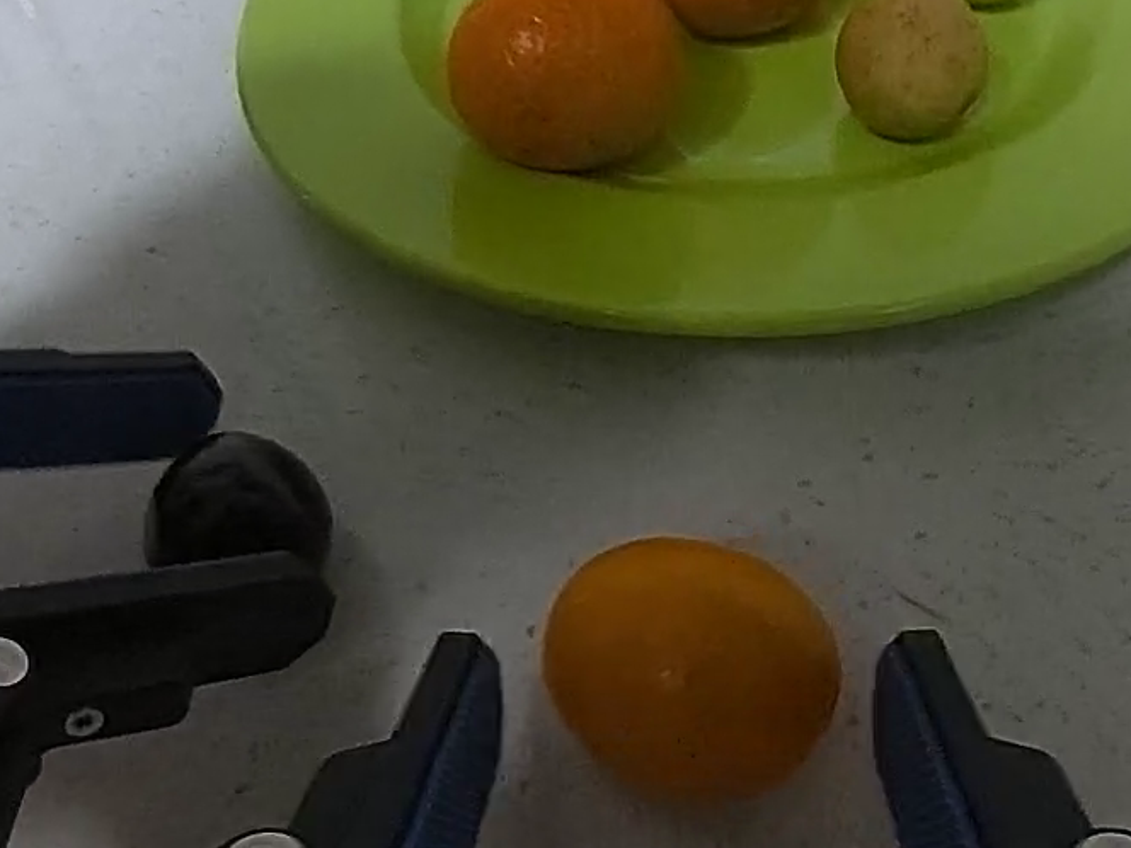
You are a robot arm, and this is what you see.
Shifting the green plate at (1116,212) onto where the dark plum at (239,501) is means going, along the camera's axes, 13 cm left, 4 cm down and 2 cm back.
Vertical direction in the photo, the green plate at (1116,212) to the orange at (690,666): down.
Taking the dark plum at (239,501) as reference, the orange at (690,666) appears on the right side in the photo.
